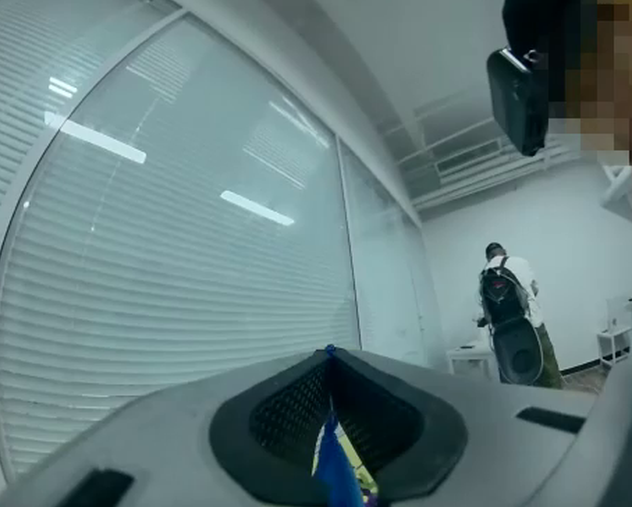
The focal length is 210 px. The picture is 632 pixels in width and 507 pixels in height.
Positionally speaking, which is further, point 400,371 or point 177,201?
point 177,201

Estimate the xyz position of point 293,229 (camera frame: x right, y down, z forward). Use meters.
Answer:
(-0.081, -0.086, 0.737)

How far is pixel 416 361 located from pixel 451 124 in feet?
8.931

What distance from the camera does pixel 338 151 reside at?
1.245m

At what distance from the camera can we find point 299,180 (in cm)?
84.4

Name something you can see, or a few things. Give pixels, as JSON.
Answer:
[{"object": "backpack", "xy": [508, 315]}]

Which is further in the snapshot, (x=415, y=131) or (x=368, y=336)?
(x=415, y=131)

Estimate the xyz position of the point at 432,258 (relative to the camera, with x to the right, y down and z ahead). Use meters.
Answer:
(1.637, 0.078, 2.735)

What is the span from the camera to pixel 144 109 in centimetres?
38.8

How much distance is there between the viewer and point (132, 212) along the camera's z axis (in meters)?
0.355

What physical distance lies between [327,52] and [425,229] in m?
2.600

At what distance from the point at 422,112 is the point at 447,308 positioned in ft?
8.057

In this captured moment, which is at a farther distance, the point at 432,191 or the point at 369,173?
the point at 432,191

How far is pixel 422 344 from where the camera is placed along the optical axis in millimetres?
1552

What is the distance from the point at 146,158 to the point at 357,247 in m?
0.941

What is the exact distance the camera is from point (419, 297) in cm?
180.6

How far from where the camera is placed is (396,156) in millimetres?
2695

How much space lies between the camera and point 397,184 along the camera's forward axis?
2.309 m
